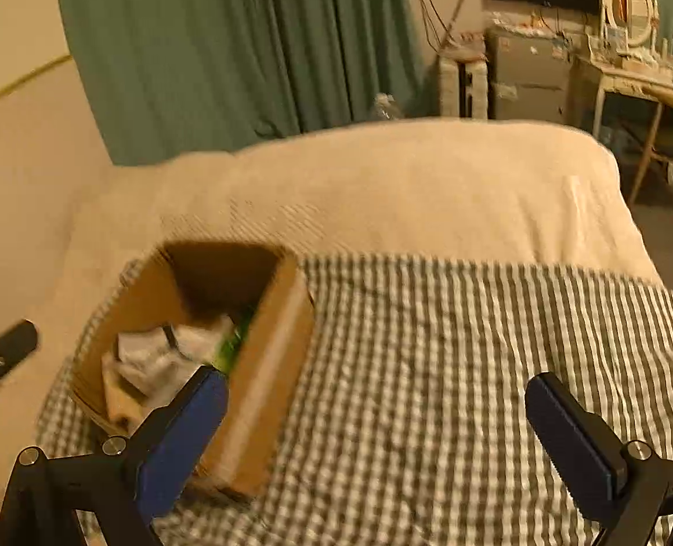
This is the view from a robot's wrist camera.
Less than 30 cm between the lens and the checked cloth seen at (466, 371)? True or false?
False
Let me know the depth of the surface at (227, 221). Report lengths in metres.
0.624
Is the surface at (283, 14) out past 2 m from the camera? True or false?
False
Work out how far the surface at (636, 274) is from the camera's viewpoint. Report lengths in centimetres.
36.8
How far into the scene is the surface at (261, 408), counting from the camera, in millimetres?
316
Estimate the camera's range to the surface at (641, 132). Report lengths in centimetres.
96.5
